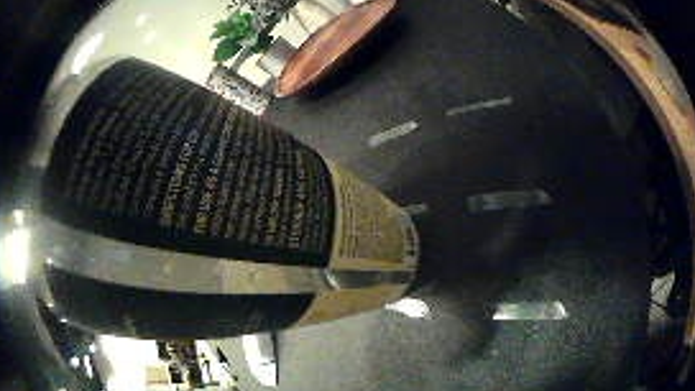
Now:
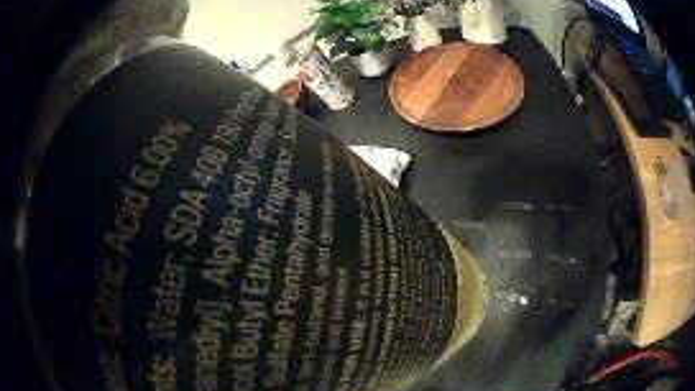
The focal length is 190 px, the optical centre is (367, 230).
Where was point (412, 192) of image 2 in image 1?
hidden
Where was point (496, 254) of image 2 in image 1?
hidden
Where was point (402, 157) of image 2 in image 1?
hidden
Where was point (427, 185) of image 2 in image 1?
hidden
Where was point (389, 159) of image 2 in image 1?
hidden
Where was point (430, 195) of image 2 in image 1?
hidden
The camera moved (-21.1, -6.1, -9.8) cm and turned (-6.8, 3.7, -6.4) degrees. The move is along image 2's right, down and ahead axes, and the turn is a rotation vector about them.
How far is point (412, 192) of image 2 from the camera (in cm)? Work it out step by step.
In image 1: hidden, so can't triangulate
Estimated depth ≈ 33.2 cm
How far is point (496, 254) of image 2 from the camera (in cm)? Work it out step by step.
In image 1: hidden, so can't triangulate
Estimated depth ≈ 25.1 cm
